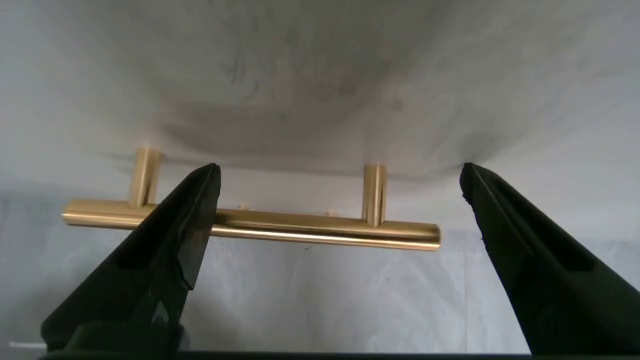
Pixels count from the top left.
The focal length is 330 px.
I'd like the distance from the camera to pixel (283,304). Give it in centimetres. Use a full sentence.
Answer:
The distance from the camera to pixel (283,304) is 53 cm.
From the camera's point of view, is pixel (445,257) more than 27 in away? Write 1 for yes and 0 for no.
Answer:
0
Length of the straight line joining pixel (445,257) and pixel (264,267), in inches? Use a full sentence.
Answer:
Pixel (445,257) and pixel (264,267) are 12 in apart.
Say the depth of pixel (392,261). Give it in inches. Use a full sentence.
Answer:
Pixel (392,261) appears at a camera distance of 21 in.
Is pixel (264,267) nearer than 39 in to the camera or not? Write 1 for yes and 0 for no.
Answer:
1
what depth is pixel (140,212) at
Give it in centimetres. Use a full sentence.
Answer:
The estimated depth of pixel (140,212) from the camera is 13 cm.
